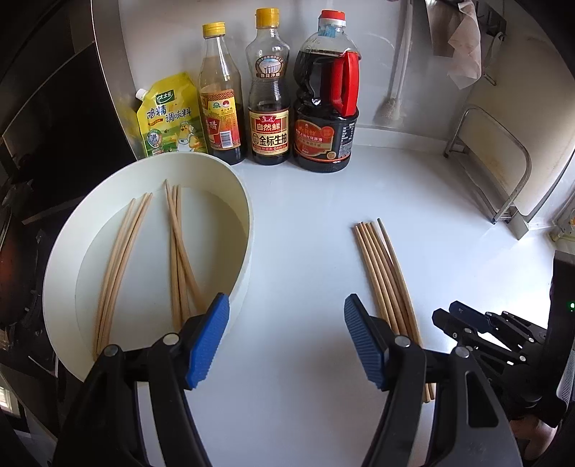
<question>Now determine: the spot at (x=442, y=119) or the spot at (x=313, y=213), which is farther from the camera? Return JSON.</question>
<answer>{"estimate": "spot at (x=442, y=119)"}</answer>
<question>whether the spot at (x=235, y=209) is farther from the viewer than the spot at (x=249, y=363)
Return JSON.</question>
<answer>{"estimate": true}</answer>
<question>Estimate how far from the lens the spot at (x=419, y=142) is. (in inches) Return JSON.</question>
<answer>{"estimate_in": 15.5}</answer>
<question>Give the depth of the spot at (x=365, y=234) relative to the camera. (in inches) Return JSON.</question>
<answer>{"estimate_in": 10.6}</answer>
